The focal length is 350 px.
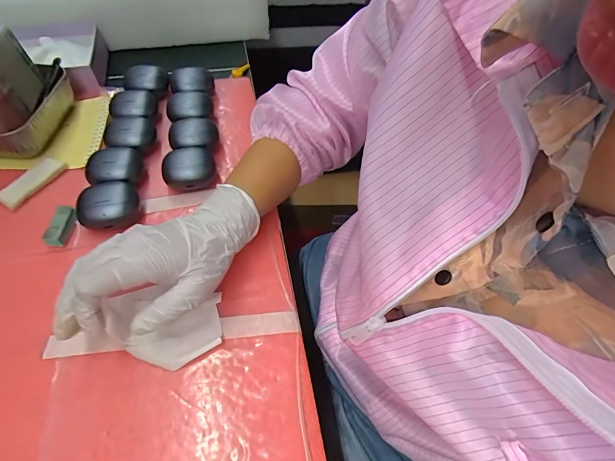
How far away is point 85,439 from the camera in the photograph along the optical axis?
0.833 ft

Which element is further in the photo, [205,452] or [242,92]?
[242,92]

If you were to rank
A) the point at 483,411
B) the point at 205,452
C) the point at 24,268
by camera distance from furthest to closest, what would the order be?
the point at 24,268 > the point at 205,452 > the point at 483,411

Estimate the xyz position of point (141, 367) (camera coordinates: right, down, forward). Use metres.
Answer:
(-0.135, 0.112, 0.282)

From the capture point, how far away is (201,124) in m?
0.412

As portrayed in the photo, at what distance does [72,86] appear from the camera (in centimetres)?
44.7

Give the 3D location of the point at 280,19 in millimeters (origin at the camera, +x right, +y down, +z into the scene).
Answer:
(-96, -758, 1244)

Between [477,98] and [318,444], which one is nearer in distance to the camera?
[477,98]

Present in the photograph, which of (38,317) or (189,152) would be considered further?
(189,152)

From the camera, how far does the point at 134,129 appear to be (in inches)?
15.72

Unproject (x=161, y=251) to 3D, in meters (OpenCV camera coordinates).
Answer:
(-0.108, 0.016, 0.258)

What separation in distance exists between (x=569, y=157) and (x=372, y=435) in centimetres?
35.6

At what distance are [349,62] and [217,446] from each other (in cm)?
33.3

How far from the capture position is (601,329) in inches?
6.74

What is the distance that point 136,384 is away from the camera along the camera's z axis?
0.276 metres

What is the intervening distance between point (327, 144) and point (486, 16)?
187mm

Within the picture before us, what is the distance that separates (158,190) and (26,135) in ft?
0.505

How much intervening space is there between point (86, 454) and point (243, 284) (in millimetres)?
167

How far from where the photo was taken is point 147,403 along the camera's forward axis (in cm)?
26.9

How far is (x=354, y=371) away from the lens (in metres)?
0.324

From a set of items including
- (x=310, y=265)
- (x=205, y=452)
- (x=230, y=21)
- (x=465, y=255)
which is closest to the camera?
(x=465, y=255)

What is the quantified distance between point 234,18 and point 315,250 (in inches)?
15.79

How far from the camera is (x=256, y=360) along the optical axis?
0.956 feet
